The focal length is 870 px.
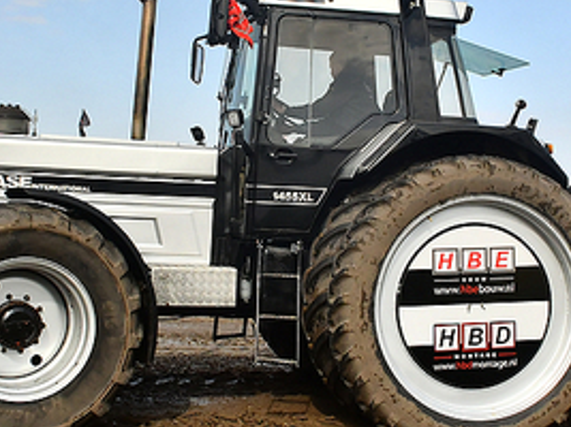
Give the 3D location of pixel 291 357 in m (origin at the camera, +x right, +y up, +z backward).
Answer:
(0.04, -0.94, -5.80)

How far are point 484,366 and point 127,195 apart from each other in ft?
7.76

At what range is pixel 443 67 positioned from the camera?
18.2ft

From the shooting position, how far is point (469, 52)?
575cm

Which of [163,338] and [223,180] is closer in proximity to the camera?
[223,180]

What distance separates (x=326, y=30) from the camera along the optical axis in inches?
212

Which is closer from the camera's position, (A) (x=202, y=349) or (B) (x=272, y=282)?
(B) (x=272, y=282)

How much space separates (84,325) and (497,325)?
7.65ft

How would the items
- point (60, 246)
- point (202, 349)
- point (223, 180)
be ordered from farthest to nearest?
point (202, 349) → point (223, 180) → point (60, 246)

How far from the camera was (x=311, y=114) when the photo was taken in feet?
17.5

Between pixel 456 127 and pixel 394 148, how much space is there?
1.37ft

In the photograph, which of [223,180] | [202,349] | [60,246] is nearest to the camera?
[60,246]

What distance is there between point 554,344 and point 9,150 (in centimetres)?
342

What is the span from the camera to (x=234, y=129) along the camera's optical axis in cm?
540

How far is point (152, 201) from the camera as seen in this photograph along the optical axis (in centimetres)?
545

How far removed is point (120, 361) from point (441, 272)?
1849 millimetres

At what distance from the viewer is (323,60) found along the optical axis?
17.6ft

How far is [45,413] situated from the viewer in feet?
15.3

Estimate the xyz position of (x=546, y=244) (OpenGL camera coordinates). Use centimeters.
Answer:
(154, -18, -514)

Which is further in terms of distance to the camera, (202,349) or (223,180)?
(202,349)

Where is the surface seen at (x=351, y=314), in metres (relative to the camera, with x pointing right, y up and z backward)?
(0.35, -0.54, -4.70)

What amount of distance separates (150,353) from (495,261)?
2.03m

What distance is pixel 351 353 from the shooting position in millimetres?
4723
